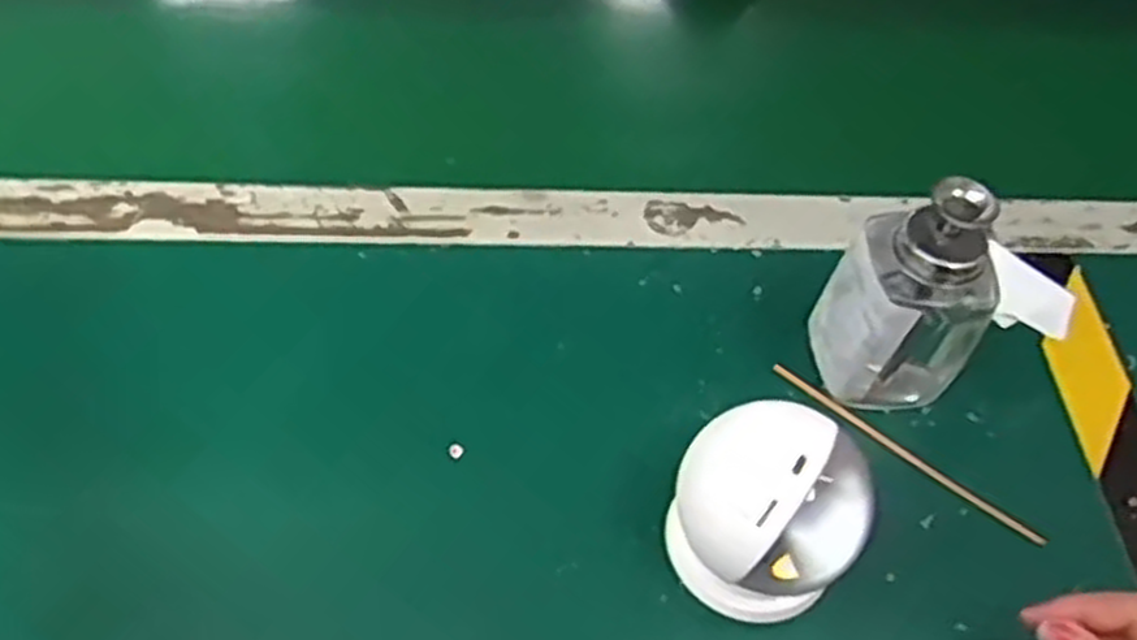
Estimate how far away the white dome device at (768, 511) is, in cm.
40.9
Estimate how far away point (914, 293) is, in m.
0.432
